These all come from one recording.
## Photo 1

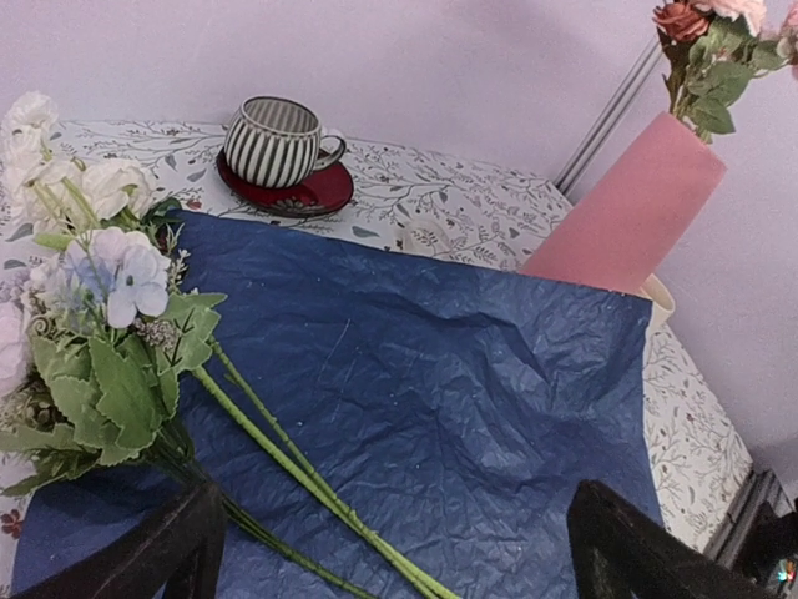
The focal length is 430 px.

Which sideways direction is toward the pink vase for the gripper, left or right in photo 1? Right
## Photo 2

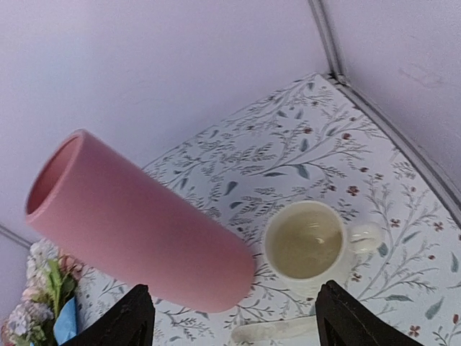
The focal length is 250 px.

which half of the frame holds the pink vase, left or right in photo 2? Left
